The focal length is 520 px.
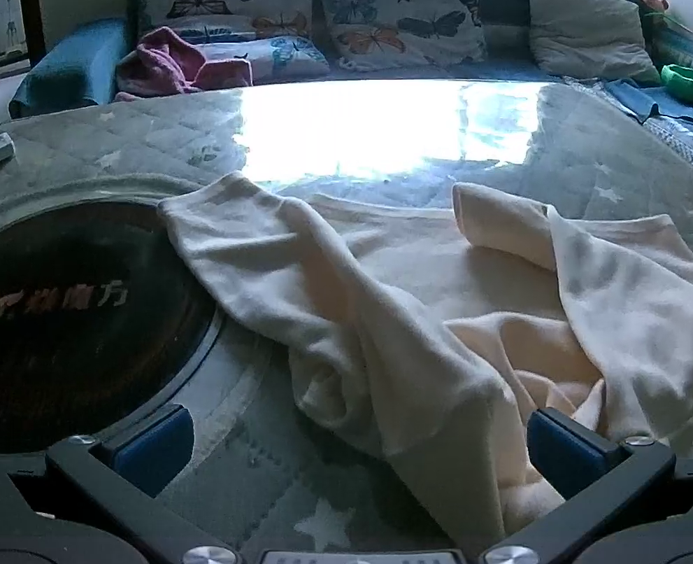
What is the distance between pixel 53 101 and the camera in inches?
42.98

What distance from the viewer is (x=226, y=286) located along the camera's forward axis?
0.999ft

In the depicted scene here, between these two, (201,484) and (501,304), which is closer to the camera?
(201,484)

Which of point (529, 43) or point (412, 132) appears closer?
point (412, 132)

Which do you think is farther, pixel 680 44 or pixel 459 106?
pixel 680 44

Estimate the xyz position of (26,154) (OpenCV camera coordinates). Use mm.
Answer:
(-336, -133, 458)

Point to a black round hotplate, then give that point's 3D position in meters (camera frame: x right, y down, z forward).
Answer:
[58,325], at (-0.179, 0.026, 0.285)

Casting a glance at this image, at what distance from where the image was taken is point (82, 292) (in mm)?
309

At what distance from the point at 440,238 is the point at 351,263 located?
120mm

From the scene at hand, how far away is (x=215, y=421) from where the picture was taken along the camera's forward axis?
23.7 cm

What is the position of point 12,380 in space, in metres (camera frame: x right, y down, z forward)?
(-0.194, 0.056, 0.251)

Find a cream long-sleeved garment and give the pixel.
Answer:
[429, 297]

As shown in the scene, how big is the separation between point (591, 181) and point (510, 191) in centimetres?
9.5

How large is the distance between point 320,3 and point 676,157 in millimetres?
1575

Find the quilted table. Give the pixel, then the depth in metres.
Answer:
(289, 499), 0.207 metres

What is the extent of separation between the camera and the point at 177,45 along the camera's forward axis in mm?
1465

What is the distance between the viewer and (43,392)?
0.808 feet

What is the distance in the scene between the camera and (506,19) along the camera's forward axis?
1.93 meters

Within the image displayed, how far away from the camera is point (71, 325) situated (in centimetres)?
28.6

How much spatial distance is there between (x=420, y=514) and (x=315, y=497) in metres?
0.05
